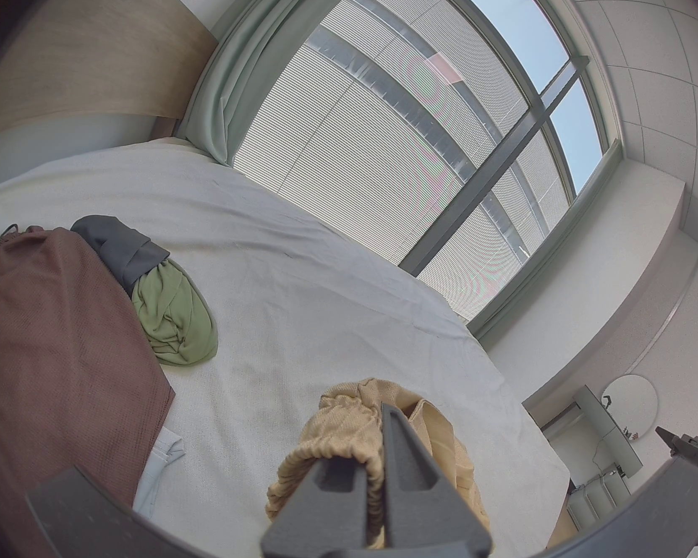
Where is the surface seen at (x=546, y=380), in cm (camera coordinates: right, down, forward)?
(157.5, 80.2, 120.1)

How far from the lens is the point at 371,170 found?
45.93 inches

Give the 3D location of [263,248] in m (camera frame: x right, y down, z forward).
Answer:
(-0.212, -0.078, 0.524)

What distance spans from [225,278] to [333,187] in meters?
0.971

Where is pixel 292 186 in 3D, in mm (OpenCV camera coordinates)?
(-307, -502, 1120)

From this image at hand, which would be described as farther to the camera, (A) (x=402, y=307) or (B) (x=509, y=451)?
(A) (x=402, y=307)

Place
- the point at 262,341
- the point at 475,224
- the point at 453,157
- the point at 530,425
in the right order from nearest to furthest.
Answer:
the point at 262,341
the point at 530,425
the point at 453,157
the point at 475,224

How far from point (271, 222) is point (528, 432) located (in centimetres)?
122.0

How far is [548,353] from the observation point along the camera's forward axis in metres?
1.273

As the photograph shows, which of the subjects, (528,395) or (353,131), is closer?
(353,131)

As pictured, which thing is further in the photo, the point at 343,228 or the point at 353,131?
the point at 343,228

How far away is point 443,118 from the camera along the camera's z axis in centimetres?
106.5

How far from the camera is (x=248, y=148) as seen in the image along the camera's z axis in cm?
95.4

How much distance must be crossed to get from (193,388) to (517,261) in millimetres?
2256

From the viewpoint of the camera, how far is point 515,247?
1.556 metres

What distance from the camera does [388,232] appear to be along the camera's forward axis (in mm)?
1418

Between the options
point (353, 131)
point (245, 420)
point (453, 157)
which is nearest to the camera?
point (245, 420)

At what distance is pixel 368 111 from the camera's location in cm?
98.5

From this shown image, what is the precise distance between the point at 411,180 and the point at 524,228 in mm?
1128

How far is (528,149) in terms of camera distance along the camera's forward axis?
3.722ft

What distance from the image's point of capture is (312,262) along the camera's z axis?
63.9 cm

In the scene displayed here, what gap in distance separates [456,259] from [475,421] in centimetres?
128.0

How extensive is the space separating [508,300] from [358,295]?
5.757ft
